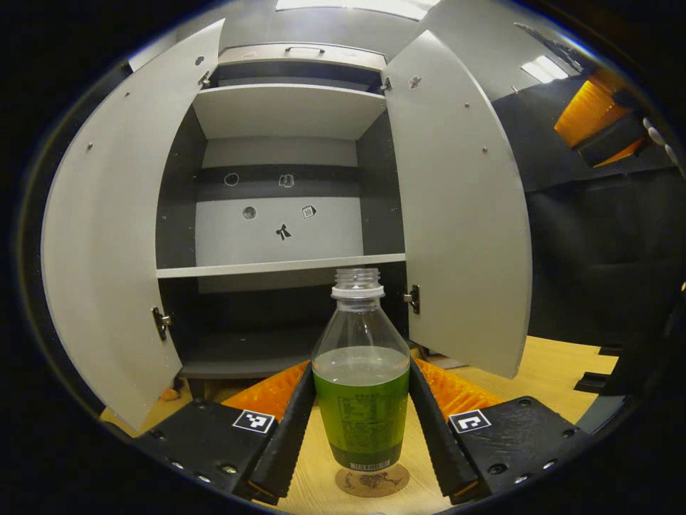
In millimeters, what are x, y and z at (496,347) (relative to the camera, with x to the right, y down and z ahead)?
(196, 134, 231)

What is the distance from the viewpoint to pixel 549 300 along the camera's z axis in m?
0.746

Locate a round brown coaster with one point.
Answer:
(371,480)

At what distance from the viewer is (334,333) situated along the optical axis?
12.0cm

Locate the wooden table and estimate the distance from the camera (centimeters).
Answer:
(536, 372), 30.3 centimeters

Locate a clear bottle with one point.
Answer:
(360,400)

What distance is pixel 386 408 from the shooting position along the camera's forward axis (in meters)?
0.100

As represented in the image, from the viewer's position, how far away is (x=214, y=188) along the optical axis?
55.9 centimetres

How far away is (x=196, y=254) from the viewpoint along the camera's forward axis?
1.801 feet

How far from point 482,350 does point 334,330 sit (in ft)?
0.845

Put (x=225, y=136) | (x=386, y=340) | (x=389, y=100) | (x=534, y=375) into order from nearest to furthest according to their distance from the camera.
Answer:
(x=386, y=340) → (x=534, y=375) → (x=389, y=100) → (x=225, y=136)

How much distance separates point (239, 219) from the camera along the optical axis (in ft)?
1.940

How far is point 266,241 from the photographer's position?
620 millimetres

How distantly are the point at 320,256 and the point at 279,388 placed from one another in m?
0.576

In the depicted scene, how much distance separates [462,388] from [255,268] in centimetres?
33.0

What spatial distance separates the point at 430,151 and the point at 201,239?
60.2 cm

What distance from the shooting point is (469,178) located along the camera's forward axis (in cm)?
26.6

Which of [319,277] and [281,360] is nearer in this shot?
[281,360]

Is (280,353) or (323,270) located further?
(323,270)

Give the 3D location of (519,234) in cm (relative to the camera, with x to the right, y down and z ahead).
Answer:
(19.6, -3.1, 20.3)
